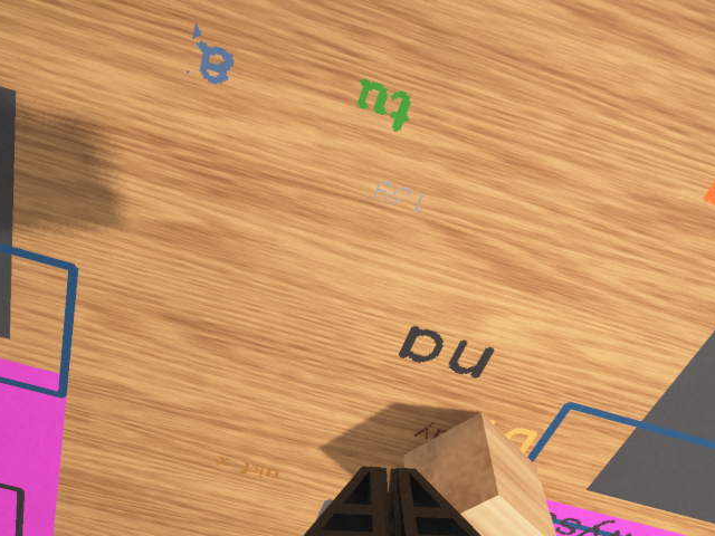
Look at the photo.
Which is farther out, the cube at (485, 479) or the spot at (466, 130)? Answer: My answer is the cube at (485, 479).
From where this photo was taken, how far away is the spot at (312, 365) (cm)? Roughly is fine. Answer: The spot at (312, 365) sits about 19 cm away.
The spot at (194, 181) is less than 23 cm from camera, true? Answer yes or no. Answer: yes
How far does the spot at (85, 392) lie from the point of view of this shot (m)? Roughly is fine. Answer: Looks like 0.20 m.
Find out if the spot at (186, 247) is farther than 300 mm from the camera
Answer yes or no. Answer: no
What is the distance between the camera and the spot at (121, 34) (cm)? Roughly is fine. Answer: 14 cm.
